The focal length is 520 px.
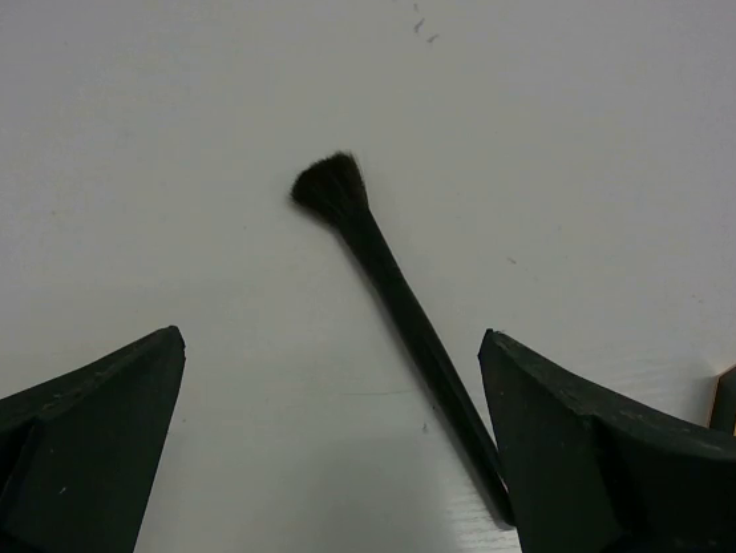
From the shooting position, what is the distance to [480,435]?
20.5 centimetres

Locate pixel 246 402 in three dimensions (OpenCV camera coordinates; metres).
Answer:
(-0.051, 0.053, 0.218)

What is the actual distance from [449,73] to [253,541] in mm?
281

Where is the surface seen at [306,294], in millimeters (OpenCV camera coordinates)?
(-29, 8, 245)

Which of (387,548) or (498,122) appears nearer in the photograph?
(387,548)

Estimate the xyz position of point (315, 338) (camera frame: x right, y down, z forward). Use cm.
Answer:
(-2.4, 2.8, 23.3)

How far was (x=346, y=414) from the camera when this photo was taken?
215mm

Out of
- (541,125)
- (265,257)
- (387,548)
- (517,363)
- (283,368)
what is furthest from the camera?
(541,125)

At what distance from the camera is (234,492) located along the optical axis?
7.82 inches

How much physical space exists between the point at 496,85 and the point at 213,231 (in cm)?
19.3

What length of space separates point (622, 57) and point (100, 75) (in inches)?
13.31

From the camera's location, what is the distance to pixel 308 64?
0.34 metres

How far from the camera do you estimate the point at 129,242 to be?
10.30 inches

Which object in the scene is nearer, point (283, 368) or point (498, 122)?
point (283, 368)

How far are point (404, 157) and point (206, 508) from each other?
7.86 inches

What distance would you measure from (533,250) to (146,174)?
0.693 ft

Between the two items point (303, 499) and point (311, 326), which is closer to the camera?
point (303, 499)

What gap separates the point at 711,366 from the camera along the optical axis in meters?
0.23

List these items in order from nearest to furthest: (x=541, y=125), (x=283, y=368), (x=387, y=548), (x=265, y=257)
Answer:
(x=387, y=548) < (x=283, y=368) < (x=265, y=257) < (x=541, y=125)

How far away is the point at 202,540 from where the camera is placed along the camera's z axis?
7.47 inches

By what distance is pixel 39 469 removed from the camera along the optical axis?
81 mm

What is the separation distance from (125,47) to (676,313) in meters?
0.37

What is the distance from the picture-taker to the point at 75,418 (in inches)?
3.58
